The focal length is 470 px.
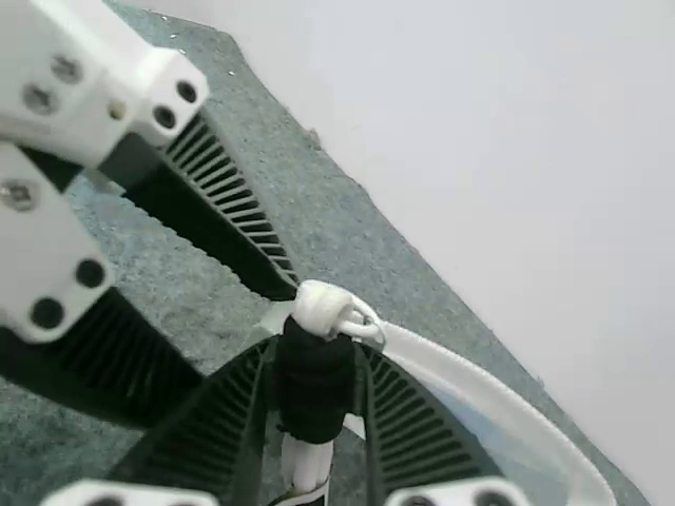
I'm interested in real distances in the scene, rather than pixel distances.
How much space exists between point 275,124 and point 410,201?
19.9 centimetres

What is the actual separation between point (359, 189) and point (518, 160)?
19.6 cm

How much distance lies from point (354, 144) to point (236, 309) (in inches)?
12.93

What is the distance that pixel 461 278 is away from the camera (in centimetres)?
54.3

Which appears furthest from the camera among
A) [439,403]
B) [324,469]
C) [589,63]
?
[589,63]

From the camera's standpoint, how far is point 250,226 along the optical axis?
5.88 inches

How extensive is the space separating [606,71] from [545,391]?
0.32 meters

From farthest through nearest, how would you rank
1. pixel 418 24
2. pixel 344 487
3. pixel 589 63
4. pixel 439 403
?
pixel 418 24, pixel 589 63, pixel 344 487, pixel 439 403

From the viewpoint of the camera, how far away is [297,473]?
0.14 metres

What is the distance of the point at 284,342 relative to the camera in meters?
0.12

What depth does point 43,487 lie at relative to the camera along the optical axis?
0.22 m

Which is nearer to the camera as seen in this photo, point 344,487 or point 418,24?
point 344,487

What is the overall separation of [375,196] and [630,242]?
0.28 metres

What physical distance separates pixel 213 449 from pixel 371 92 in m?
0.56

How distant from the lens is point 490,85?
0.50 metres

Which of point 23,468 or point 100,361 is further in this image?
point 23,468

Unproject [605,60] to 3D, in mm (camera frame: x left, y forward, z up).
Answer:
(-235, 434, 176)

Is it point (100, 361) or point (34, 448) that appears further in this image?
point (34, 448)

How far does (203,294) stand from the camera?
34.4 cm

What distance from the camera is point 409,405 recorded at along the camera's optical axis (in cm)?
10.3

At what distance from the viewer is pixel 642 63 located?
41.7 cm

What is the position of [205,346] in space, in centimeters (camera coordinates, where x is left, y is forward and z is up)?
(9.4, 31.5, -6.1)

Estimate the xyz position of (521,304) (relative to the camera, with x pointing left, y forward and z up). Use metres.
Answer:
(-0.185, 0.507, -0.054)
